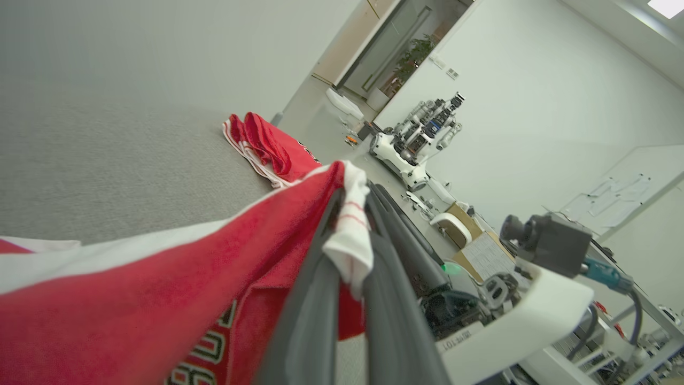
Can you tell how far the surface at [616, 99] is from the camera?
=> About 270.0 cm.
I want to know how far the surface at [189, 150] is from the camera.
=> It's about 35.3 cm away.
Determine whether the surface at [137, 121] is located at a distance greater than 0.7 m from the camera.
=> No.
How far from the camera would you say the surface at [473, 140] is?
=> About 339.9 cm.
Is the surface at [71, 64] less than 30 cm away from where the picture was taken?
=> No.
